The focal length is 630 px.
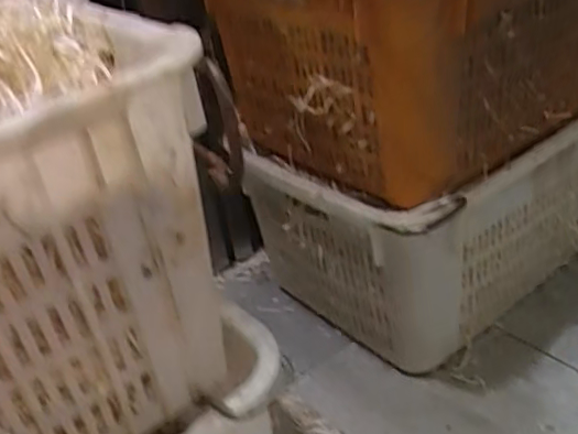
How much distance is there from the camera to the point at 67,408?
441 millimetres

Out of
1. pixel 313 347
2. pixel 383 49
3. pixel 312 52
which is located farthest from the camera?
pixel 313 347

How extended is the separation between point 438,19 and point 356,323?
47.3 cm

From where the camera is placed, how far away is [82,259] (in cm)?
40.0

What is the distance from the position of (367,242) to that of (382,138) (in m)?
0.134

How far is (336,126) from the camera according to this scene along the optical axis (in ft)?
2.557

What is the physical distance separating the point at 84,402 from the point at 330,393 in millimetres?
516

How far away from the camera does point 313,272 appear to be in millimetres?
954

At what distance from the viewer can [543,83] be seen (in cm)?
79.3

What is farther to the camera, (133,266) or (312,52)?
(312,52)

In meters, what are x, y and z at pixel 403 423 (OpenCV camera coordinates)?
(0.153, 0.276, 0.838)

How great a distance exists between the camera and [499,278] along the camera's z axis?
900 millimetres

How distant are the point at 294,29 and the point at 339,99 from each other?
0.319ft

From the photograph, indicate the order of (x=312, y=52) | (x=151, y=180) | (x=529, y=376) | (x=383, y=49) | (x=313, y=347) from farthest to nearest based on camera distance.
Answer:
(x=313, y=347), (x=529, y=376), (x=312, y=52), (x=383, y=49), (x=151, y=180)

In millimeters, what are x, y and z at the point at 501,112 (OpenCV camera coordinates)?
(259, -127, 760)

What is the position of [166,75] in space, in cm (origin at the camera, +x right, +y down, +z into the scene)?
(-6.9, -8.0, 35.8)

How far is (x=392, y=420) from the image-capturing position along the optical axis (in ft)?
2.779

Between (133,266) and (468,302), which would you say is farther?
(468,302)

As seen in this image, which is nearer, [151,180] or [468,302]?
[151,180]

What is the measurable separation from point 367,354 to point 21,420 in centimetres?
60.4

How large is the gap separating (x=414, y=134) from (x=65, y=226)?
46.7 cm

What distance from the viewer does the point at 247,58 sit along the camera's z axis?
845 mm

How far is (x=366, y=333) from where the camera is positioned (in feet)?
3.098
